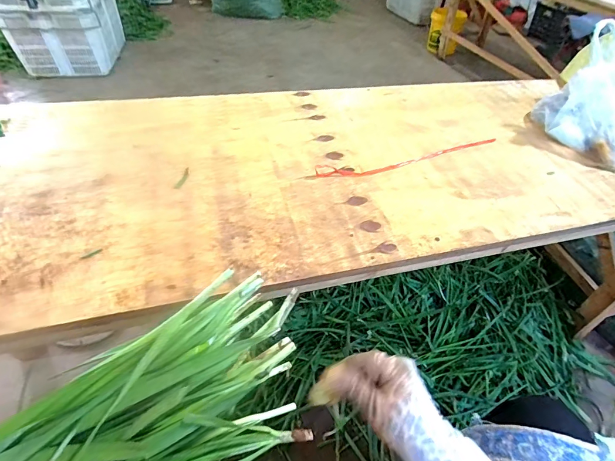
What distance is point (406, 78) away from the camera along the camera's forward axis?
1986mm

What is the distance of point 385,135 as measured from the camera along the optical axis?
0.614m

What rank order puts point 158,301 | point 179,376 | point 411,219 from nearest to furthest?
1. point 179,376
2. point 158,301
3. point 411,219

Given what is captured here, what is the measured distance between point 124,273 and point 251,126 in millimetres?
319

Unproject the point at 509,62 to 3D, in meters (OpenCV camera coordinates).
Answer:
(1.289, -1.075, 2.163)

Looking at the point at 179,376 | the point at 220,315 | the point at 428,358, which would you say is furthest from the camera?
the point at 428,358

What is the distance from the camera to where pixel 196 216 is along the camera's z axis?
462 millimetres

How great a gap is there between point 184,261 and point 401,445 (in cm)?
28.4

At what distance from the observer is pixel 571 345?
36.65 inches

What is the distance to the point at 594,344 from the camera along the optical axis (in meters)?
0.971

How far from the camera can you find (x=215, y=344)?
0.297m

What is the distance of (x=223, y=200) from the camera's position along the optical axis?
1.583ft

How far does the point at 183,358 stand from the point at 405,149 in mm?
454

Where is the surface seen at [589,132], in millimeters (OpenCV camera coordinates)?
(482, -167, 563)

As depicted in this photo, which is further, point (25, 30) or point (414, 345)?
point (25, 30)

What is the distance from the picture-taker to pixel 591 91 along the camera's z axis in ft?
1.755

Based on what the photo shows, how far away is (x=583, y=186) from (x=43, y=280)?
0.703 metres

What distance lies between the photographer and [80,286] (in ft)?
1.277

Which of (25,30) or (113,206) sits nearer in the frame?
(113,206)

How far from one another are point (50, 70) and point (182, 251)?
2301 mm

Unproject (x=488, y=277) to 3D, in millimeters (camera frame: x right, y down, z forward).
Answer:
(505, 130, 950)

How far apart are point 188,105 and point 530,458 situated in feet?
2.330
